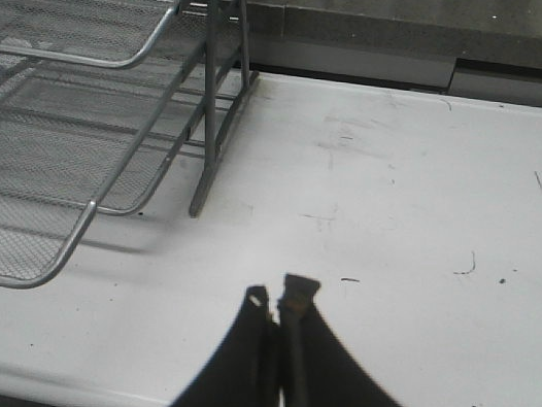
Compute the depth of pixel (130, 87) in camera coordinates. In inches, please. No need to be exact. Digits only.

24

Pixel (506, 357) — depth? In inches, please. No need to be exact. Digits only.

15

Does pixel (353, 339) or pixel (59, 95) sit farther from the camera?

pixel (59, 95)

What distance separates pixel (132, 310) from pixel (353, 339)? In inches, please. No need to be exact. Digits only.

7

Between pixel (277, 265) and pixel (130, 87), how far is it? In inches, please. No need to be exact. Digits only.

13

Give me the depth of pixel (277, 265). In inches, please. No need to be exact. Digits only.

17

Pixel (59, 95) is how far from pixel (506, 357)? In inches, please. No need to be exact. Digits only.

21

